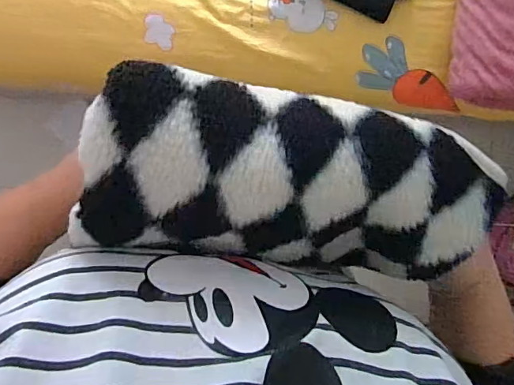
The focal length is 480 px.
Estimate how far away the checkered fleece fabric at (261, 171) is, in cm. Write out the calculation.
Endpoints: (79, 149), (506, 193)
Physical size ~ 26.9 cm
Size in pixels = sqrt((506 - 79)**2 + (193 - 149)**2) = 429 px
Distance = focal length * physical size / size in pixels = 480 * 26.9 / 429 = 30.1 cm
